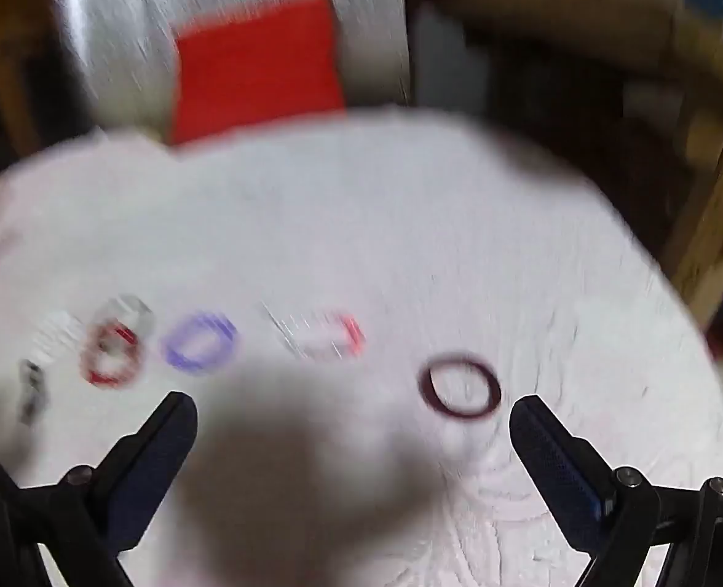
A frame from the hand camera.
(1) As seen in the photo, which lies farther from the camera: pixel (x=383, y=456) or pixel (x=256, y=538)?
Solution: That's pixel (x=383, y=456).
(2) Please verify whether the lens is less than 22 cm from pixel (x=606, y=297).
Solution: no
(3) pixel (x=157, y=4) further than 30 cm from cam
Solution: yes
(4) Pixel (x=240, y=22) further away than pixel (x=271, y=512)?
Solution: yes
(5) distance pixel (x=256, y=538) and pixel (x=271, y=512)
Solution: 2.0 cm or so.
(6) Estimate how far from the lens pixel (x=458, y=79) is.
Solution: I'd estimate 91.8 cm.
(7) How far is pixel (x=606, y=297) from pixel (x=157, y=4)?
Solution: 119.4 cm
